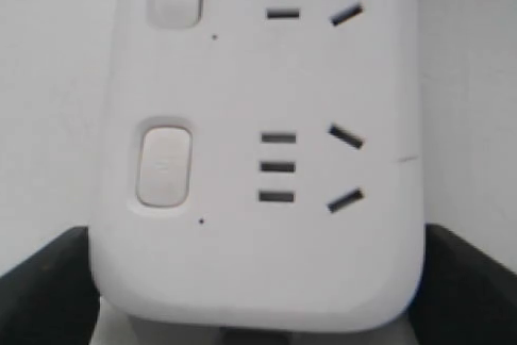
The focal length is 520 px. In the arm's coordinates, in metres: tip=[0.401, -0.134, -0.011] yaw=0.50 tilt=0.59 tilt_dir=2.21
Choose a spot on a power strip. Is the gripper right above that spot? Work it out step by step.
Power strip: pixel (259, 203)
Going straight down, the gripper lands at: (258, 285)
Gap right in the picture ≈ 0.001 m
Gap up in the picture ≈ 0.017 m
Picture right, in the arm's axes = (cos(yaw), sin(yaw)) = (cos(0.50), sin(0.50)) = (0.878, 0.479)
Picture up, in the arm's axes = (-sin(yaw), cos(yaw)) = (-0.479, 0.878)
Move = gap right × picture right + gap up × picture up = 0.001 × (0.878, 0.479) + 0.017 × (-0.479, 0.878) = (-0.007, 0.015) m
New position = tip + move = (0.401, -0.134) + (-0.007, 0.015) = (0.394, -0.119) m
Length of the move = √((-0.007)² + 0.015²) = 0.017 m
Lined up (within 0.02 m)? 0.017 < 0.02, so yes
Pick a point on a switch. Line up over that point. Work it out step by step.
Switch: pixel (166, 147)
Going straight down, the gripper lands at: (258, 285)
Gap right in the picture ≈ -0.019 m
Gap up in the picture ≈ 0.030 m
Picture right, in the arm's axes = (cos(yaw), sin(yaw)) = (cos(0.50), sin(0.50)) = (0.878, 0.479)
Picture up, in the arm's axes = (-sin(yaw), cos(yaw)) = (-0.479, 0.878)
Move = gap right × picture right + gap up × picture up = -0.019 × (0.878, 0.479) + 0.030 × (-0.479, 0.878) = (-0.031, 0.017) m
New position = tip + move = (0.401, -0.134) + (-0.031, 0.017) = (0.370, -0.117) m
Length of the move = √((-0.031)² + 0.017²) = 0.035 m
Lined up already (within 0.02 m)? 0.035 ≥ 0.02, so no
